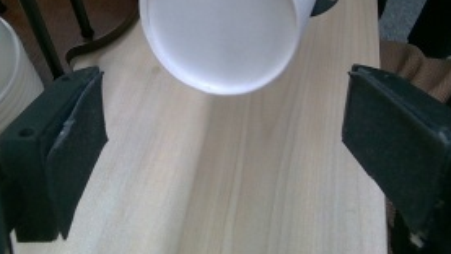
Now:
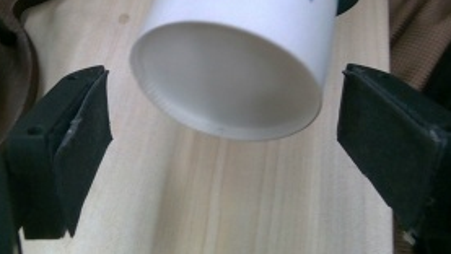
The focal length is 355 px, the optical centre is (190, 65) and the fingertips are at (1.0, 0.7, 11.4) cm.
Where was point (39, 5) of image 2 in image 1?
[86, 54]
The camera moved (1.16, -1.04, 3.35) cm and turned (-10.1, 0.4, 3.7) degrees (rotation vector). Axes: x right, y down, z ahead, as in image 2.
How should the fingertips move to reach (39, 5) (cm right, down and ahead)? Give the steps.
Same point in image 1: (86, 54)
Lens distortion: small
With the camera's turn undone = (86, 54) rotated by (10.1, -0.4, -3.7) degrees = (79, -3)
Shift in x = 79 − 39 = 40 px
Pixels from centre = 79 − 190 = -111 px
Depth = (focal length × move right − pixels from centre × move ahead) ÷ shift = (355 × 1.16 − (-111) × 3.35) ÷ 40 = (411.8 − (-371.85)) ÷ 40 = 783.65 ÷ 40 = 19.6 cm
Right of the camera = (x − centre x) × depth ÷ focal length = (39 − 190) × 19.6 ÷ 355 = -8.3 cm
Down from the camera = (y − centre y) × depth ÷ focal length = (5 − 65) × 19.6 ÷ 355 = -3.3 cm
From the fingertips = (right, down, depth) − fingertips = (-8.3, -3.3, 19.6) − (1.0, 0.7, 11.4) = (-9.3, -4.0, 8.2) cm
Would the fingertips close on that exact spot? no
